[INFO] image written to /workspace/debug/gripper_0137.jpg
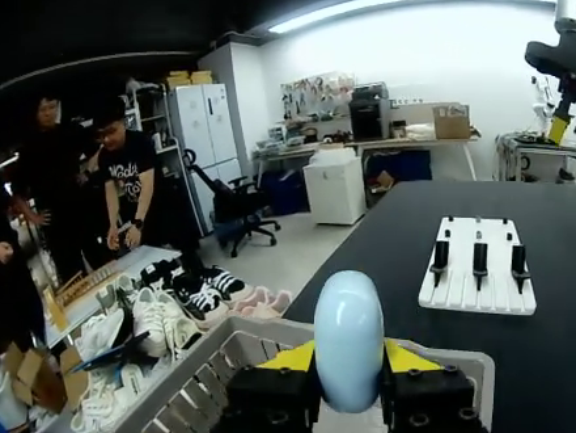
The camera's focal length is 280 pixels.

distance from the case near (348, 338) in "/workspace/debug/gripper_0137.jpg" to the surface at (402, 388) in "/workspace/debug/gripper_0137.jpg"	22 mm
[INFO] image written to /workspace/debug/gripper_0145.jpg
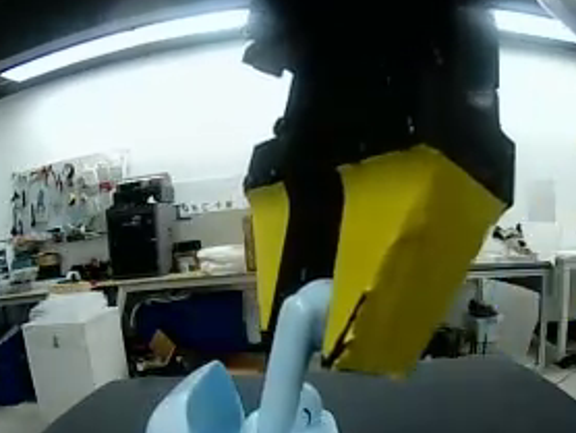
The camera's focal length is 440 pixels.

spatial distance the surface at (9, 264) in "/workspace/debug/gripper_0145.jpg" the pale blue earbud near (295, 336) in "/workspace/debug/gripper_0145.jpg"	3784 mm
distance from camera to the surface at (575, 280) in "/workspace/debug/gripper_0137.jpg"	225 mm
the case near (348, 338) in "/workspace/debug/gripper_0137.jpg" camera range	74 mm
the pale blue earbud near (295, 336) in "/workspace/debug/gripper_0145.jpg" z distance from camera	77 mm
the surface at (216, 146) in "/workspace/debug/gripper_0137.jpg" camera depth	3452 mm
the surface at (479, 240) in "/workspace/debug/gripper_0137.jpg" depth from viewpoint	401 mm
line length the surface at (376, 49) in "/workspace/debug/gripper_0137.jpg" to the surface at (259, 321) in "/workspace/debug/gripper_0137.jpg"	3587 mm
